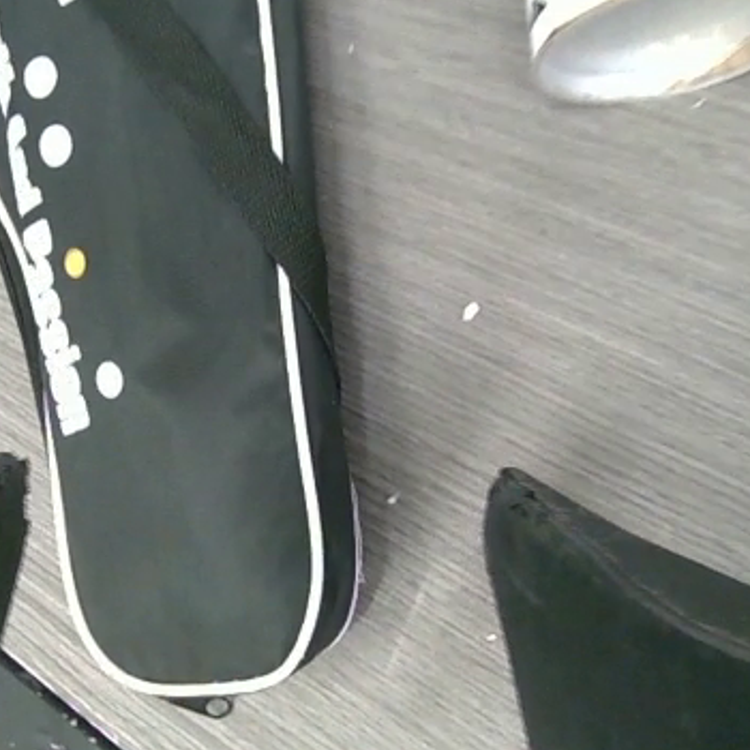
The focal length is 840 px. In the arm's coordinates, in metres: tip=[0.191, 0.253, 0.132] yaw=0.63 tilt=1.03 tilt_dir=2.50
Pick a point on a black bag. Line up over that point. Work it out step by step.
Black bag: pixel (108, 18)
Where the gripper would land: (426, 474)
Offset right in the picture ≈ -0.088 m
Offset up in the picture ≈ 0.142 m
Picture right, in the arm's axes = (cos(yaw), sin(yaw)) = (cos(0.63), sin(0.63)) = (0.808, 0.589)
Picture up, in the arm's axes = (-sin(yaw), cos(yaw)) = (-0.589, 0.808)
Move = offset right × picture right + offset up × picture up = -0.088 × (0.808, 0.589) + 0.142 × (-0.589, 0.808) = (-0.155, 0.063) m
New position = tip + move = (0.191, 0.253) + (-0.155, 0.063) = (0.036, 0.316) m
Length of the move = √((-0.155)² + 0.063²) = 0.167 m
Lined up before moving (within 0.02 m)? 0.167 ≥ 0.02, so no
